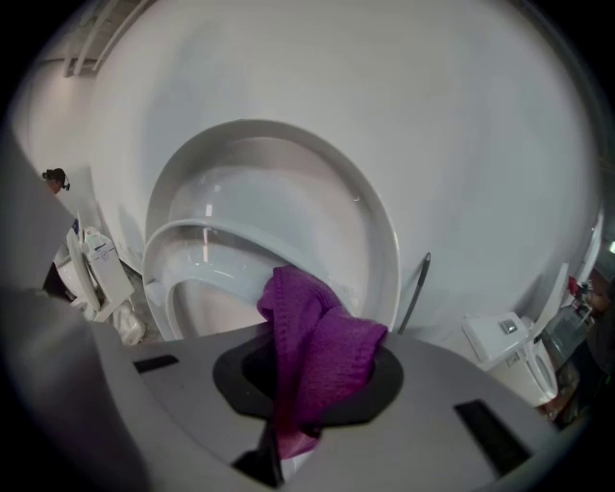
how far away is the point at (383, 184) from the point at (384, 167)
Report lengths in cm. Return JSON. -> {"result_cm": 4.8}
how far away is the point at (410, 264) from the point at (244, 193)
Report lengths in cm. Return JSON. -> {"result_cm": 56.3}
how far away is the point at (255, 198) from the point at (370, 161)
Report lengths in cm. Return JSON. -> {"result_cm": 36.1}
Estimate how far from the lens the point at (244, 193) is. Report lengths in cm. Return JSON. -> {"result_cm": 16.1}
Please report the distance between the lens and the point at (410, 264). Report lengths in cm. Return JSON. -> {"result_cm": 47.4}
